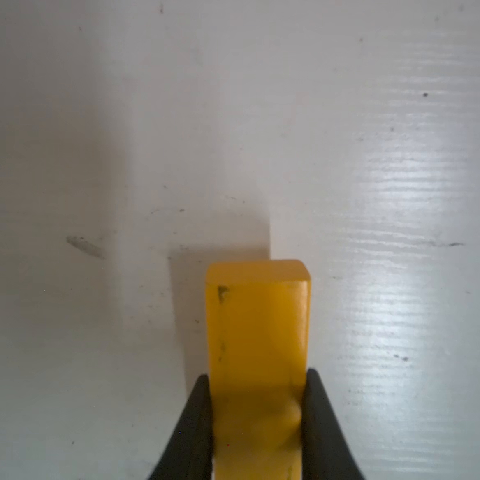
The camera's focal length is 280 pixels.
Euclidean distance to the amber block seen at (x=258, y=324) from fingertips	3.1 cm
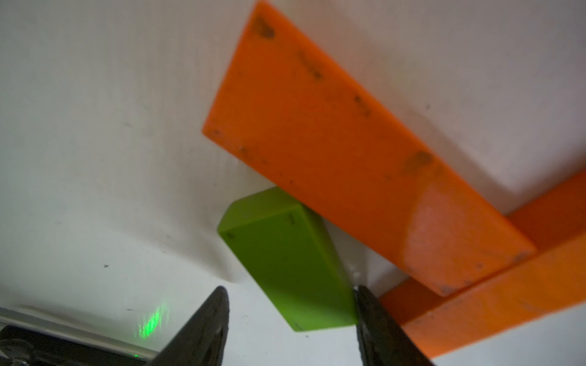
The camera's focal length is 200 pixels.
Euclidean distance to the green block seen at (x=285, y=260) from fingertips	3.9 cm
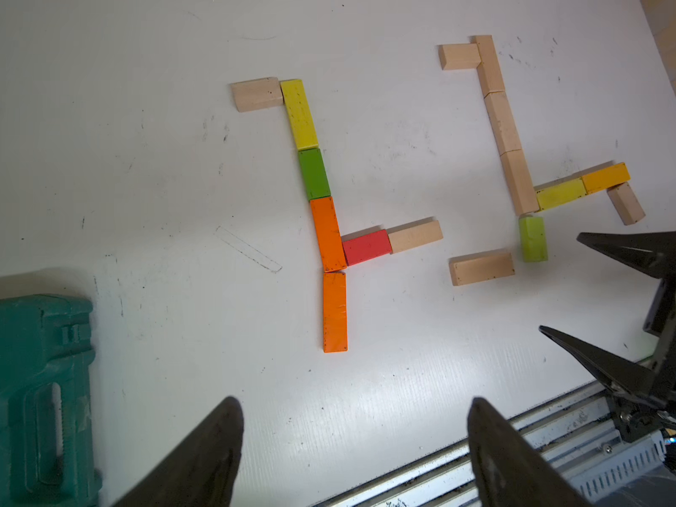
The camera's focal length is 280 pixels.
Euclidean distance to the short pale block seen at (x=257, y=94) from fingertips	38.6 cm
